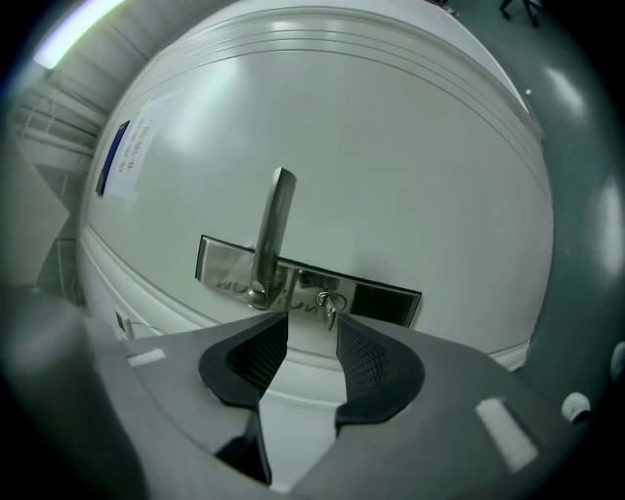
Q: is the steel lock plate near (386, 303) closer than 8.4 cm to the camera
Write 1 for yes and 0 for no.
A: 0
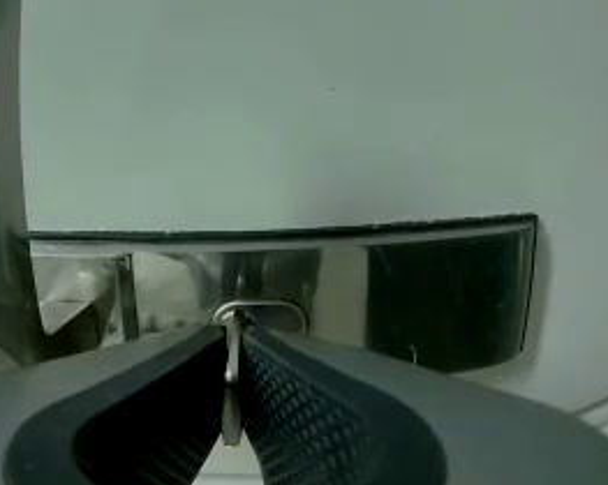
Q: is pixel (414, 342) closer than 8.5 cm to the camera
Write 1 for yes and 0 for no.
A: 0
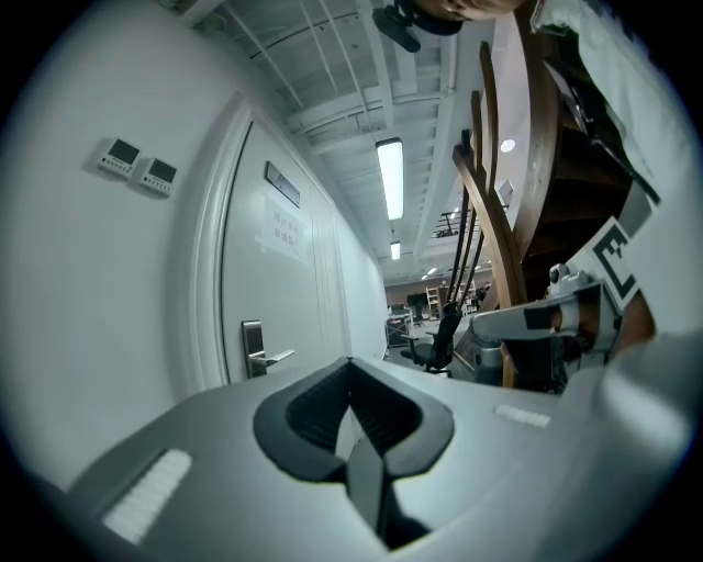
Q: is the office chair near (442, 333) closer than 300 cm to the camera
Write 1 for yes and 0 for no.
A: 1
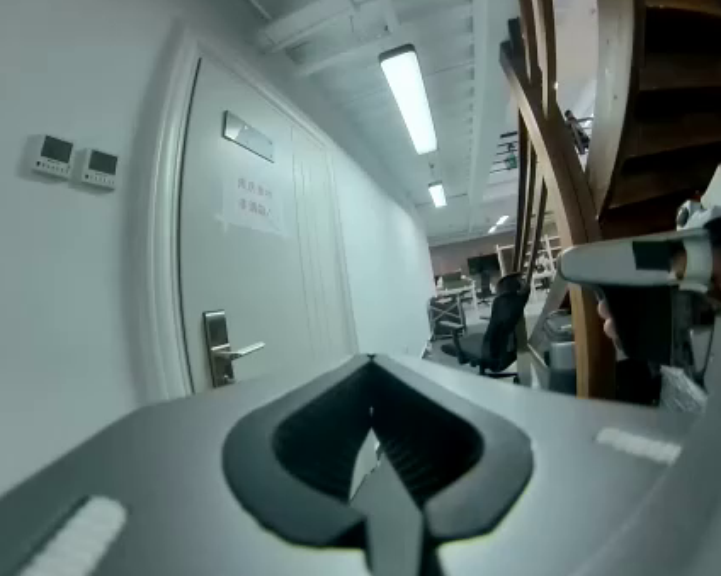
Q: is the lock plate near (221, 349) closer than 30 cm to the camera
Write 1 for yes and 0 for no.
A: 0
